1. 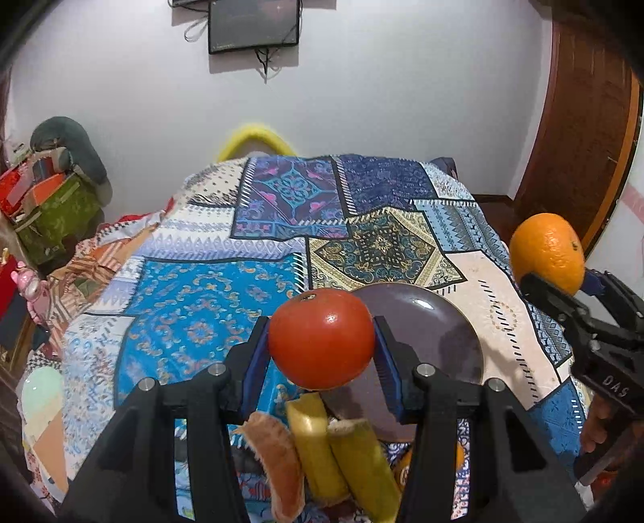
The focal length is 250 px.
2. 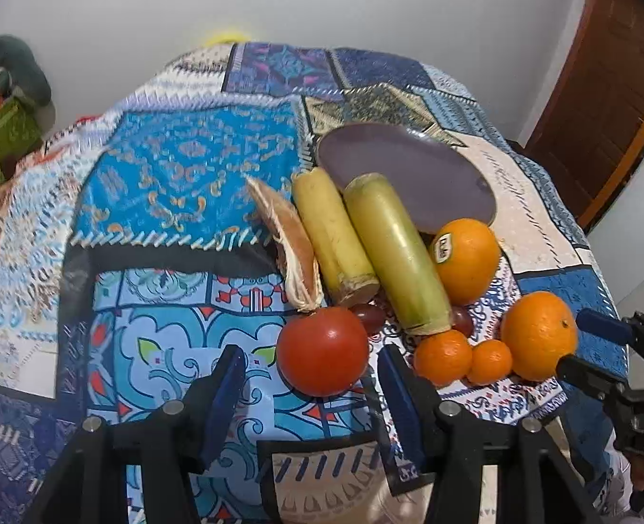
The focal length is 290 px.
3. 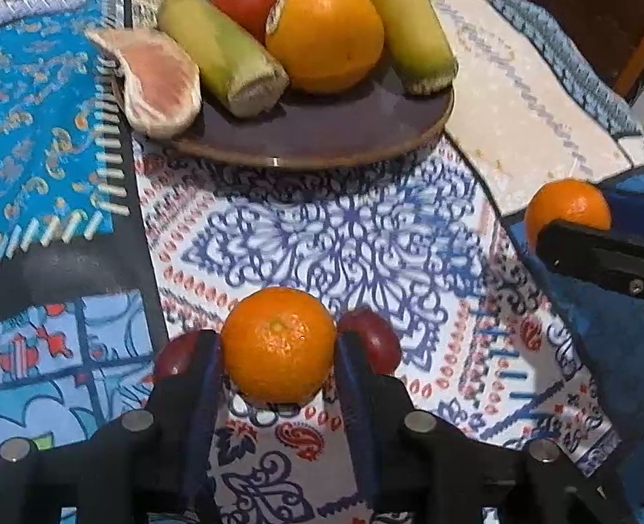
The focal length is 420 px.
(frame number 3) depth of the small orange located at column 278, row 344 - 11.5 centimetres.
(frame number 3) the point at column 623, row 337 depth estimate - 17.4 centimetres.
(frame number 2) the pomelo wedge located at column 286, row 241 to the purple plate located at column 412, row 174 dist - 19.2 centimetres.
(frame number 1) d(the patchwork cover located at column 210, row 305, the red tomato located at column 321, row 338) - 23.4 centimetres.
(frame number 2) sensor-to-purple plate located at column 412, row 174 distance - 29.7 centimetres.
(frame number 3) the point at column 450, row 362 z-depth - 15.6 centimetres.
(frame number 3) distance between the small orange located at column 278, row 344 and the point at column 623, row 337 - 18.0 centimetres.
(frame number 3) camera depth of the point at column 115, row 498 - 5.5 centimetres.
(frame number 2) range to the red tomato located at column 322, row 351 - 13.4 centimetres.
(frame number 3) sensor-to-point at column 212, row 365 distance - 10.3 centimetres.
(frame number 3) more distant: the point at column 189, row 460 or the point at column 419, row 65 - The point at column 419, row 65.
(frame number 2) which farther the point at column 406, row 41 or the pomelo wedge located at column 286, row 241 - The point at column 406, row 41.
